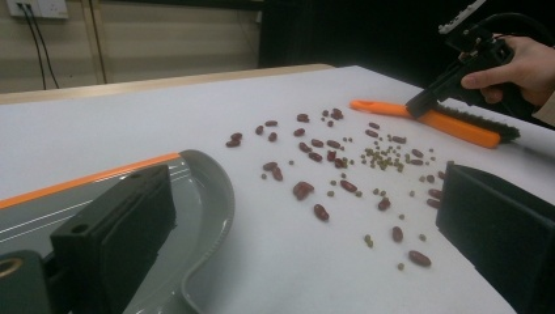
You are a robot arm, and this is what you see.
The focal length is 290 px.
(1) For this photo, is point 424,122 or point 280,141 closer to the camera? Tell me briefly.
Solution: Point 280,141 is closer to the camera.
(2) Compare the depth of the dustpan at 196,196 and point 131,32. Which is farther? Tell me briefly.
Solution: I think point 131,32.
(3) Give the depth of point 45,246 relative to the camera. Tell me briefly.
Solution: Its depth is about 0.169m.
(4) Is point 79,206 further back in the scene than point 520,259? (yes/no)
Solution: Yes.
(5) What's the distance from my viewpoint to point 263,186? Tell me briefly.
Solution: Somewhere near 0.250m.
